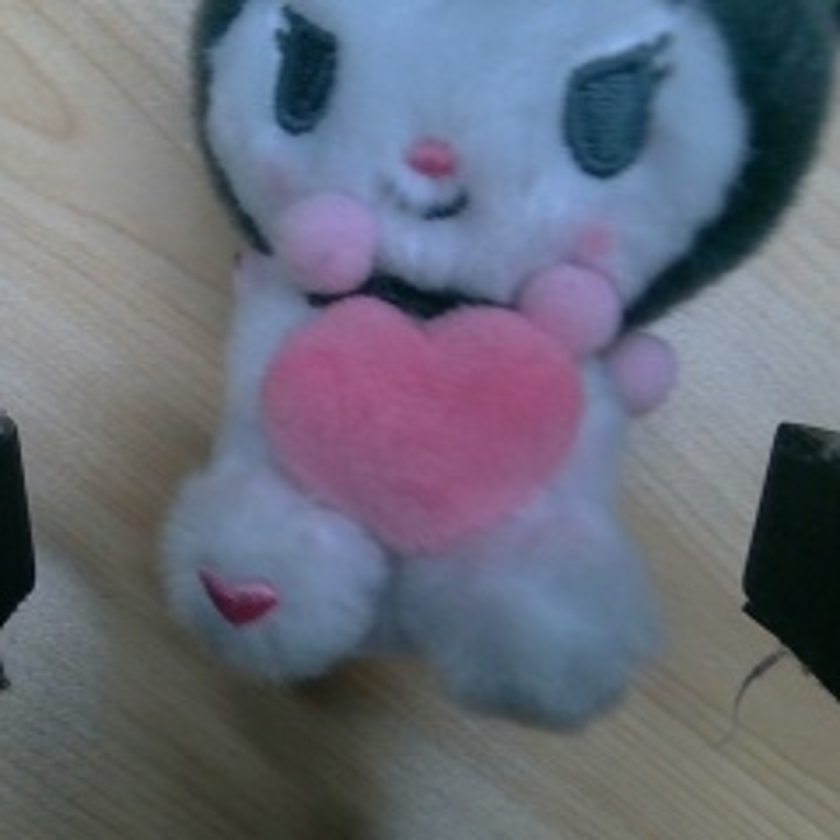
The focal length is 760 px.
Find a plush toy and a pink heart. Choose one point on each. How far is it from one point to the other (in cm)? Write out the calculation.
Plush toy: pixel (505, 166), depth ≈ 7.3 cm
Pink heart: pixel (421, 411), depth ≈ 7.1 cm
Offset across the image ≈ 2.5 cm
Depth offset = 7.3 - 7.1 = 0.2 cm
Straight-line distance = sqrt(offset across the image^2 + depth offset^2) = sqrt(2.5^2 + 0.2^2) = 2.5 cm
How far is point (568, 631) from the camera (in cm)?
6.9
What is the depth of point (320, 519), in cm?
7.5
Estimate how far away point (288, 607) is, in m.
0.075
